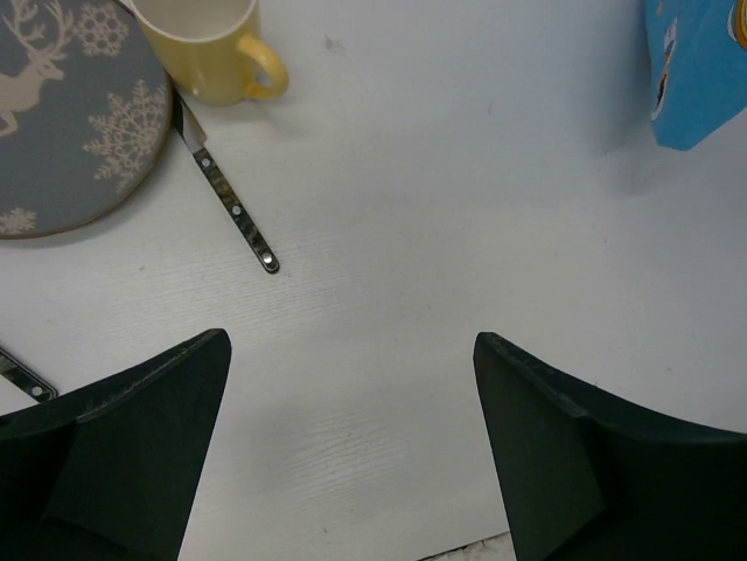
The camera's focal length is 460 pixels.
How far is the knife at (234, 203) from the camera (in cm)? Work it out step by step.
Physical size ≈ 16.0 cm
Edges: (174, 104), (276, 272)
Apparent size = √((276 - 174)² + (272 - 104)²) = 197 px
Depth = focal length · physical size / apparent size = 460 · 16.0 / 197 = 37.4 cm
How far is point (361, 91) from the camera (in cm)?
39.9
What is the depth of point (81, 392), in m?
0.093
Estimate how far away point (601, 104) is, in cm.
43.6
